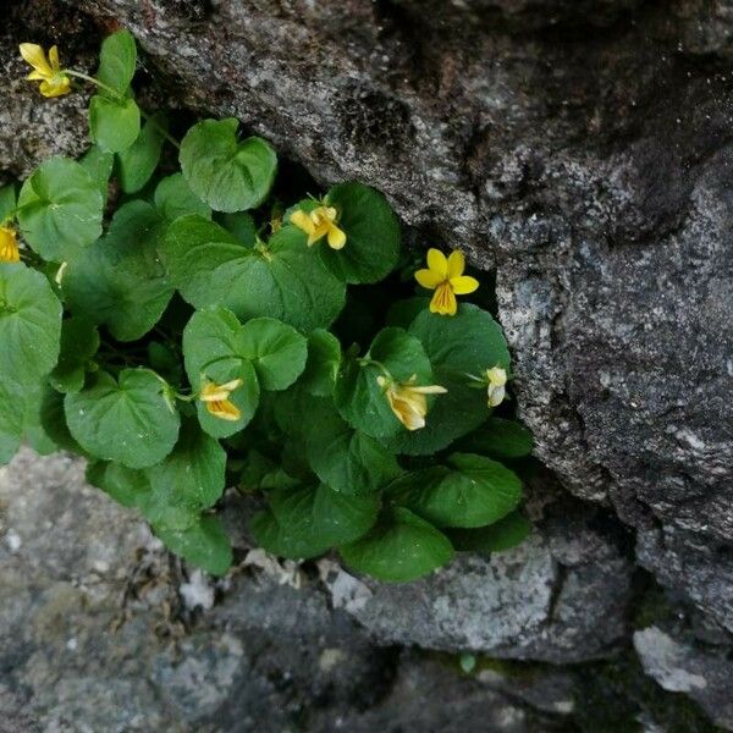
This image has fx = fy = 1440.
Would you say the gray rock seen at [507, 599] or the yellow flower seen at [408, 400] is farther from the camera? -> The gray rock.
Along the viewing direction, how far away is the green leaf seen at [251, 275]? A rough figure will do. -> About 47 cm.
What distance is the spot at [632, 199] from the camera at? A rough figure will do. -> About 42 cm.
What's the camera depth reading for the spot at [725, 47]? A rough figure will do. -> About 40 cm.
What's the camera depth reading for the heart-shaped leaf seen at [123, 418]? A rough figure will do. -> About 49 cm.
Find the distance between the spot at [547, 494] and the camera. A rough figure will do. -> About 56 cm.
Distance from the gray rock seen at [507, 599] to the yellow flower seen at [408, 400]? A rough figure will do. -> About 16 cm.
